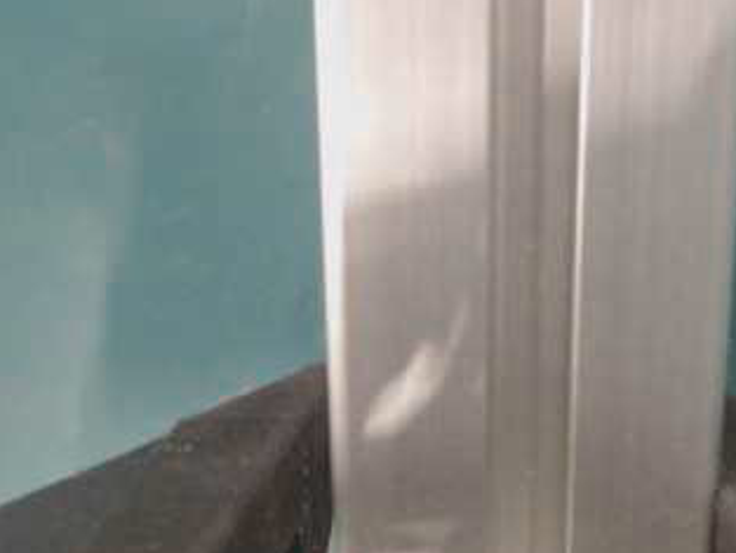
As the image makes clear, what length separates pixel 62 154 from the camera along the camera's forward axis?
0.534 feet

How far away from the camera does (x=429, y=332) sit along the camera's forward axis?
0.116 metres

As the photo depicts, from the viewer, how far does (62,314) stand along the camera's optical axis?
0.169 meters

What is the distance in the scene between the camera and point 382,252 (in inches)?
4.51

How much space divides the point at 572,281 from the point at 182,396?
0.070 meters

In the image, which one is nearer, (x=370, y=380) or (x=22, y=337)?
(x=370, y=380)

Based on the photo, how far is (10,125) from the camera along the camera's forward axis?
161 millimetres

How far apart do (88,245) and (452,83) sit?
0.220 feet

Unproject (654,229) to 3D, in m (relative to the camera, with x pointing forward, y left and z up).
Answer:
(0.112, -0.021, 0.003)

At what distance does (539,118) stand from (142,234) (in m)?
0.065

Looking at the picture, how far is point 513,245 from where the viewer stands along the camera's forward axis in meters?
0.115

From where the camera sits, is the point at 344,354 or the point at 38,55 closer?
the point at 344,354

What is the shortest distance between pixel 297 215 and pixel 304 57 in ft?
0.056

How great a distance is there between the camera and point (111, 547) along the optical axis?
97 mm

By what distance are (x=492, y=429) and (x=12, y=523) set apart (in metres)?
0.038

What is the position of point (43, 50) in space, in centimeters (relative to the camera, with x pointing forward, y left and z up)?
(15.9, 3.3, 2.3)

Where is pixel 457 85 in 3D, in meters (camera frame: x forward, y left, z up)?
(0.111, -0.006, 0.014)

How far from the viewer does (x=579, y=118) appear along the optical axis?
0.111 m

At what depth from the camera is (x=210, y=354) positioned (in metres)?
0.171

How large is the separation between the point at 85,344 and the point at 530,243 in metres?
0.071
